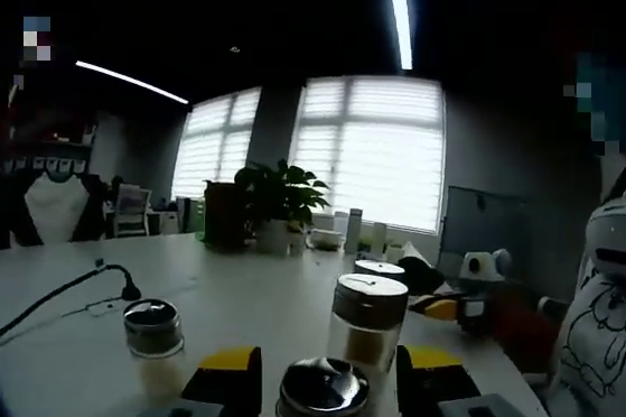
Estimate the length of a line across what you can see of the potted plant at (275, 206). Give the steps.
Real size ≈ 30.7 cm
Edges: (247, 215), (321, 194)
Apparent size = √((321 − 247)² + (215 − 194)²) = 77 px
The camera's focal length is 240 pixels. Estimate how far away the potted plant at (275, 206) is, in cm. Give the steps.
Depth = focal length × real size / apparent size = 240 × 30.7 / 77 = 95.7 cm
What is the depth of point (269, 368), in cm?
22.7
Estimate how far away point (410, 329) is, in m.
0.377
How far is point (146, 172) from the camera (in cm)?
356.2
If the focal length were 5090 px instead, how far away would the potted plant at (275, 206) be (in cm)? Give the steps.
Depth = focal length × real size / apparent size = 5090 × 30.7 / 77 = 2029.4 cm
